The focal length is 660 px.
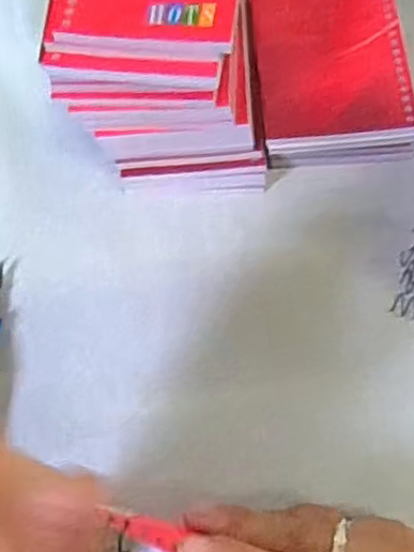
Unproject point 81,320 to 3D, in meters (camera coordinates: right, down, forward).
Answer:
(-0.067, 0.024, 0.364)

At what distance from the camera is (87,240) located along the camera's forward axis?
0.38 metres

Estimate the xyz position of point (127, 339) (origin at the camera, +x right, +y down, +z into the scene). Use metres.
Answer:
(-0.042, 0.034, 0.355)

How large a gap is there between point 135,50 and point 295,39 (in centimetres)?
11.1

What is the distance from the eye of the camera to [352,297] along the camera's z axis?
34.3 centimetres

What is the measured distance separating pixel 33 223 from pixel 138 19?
140 millimetres

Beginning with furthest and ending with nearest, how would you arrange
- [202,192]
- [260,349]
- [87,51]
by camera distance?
1. [202,192]
2. [260,349]
3. [87,51]

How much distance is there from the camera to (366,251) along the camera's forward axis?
348mm

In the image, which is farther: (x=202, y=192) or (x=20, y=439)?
(x=202, y=192)

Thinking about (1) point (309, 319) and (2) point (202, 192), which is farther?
(2) point (202, 192)

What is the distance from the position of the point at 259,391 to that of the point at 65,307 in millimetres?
116

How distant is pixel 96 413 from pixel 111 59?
0.558ft

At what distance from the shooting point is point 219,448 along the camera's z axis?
32.1 centimetres

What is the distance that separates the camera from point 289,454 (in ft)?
1.04

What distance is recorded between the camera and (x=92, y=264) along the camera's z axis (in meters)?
0.38

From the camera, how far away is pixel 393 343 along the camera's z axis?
1.092 ft

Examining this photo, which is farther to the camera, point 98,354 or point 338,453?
point 98,354

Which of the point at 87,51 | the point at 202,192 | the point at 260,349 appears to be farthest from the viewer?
the point at 202,192

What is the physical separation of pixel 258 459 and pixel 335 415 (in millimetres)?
44

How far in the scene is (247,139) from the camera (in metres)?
0.35

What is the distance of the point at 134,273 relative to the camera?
1.216 ft

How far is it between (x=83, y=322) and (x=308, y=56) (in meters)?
0.19

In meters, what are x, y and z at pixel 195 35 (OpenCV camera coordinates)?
(-0.005, -0.106, 0.296)
